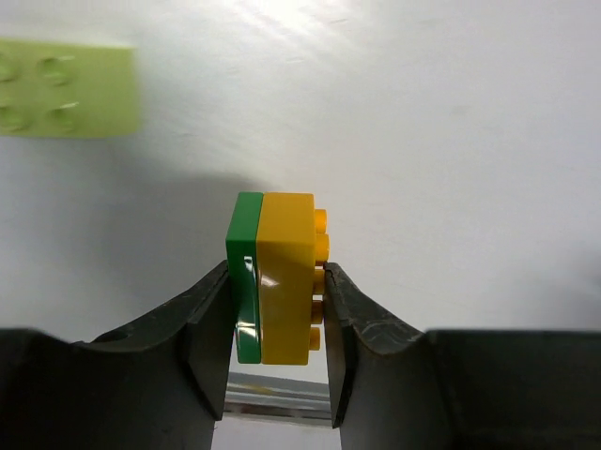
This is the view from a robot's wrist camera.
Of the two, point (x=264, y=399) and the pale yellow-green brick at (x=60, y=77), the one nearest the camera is the pale yellow-green brick at (x=60, y=77).
